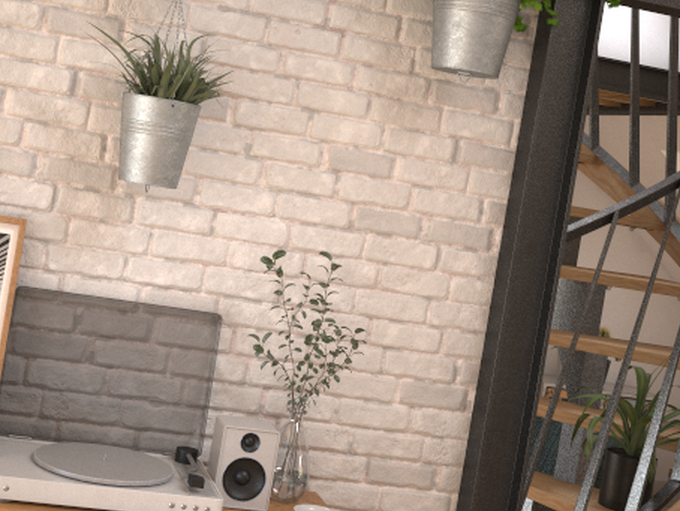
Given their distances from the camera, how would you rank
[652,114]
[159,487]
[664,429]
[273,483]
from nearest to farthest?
1. [159,487]
2. [273,483]
3. [664,429]
4. [652,114]

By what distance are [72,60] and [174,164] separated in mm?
402

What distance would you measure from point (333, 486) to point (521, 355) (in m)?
0.60

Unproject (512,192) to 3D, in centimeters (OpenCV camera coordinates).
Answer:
(45, -17, 350)

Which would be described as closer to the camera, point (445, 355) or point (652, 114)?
point (445, 355)

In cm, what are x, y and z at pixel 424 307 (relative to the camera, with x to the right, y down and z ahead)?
(22, 13, 350)

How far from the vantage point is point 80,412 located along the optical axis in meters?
3.26

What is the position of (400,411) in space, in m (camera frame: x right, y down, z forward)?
(0.16, 0.40, 3.51)

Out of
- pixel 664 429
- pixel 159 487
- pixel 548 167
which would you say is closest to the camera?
pixel 159 487

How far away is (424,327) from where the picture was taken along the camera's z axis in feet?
11.5

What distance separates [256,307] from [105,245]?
0.42 m

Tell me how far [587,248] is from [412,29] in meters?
5.58

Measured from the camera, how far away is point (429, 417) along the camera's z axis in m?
3.53

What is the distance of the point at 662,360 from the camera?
4.66 m

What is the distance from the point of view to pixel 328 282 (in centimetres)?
343

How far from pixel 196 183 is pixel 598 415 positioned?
74.4 inches

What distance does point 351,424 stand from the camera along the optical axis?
3479mm

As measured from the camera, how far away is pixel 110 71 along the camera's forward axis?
322 centimetres

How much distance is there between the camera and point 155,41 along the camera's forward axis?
3137 millimetres

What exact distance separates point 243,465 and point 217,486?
3.0 inches

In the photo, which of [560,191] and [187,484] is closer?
[187,484]

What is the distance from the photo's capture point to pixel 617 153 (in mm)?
8022

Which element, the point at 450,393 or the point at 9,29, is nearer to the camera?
the point at 9,29
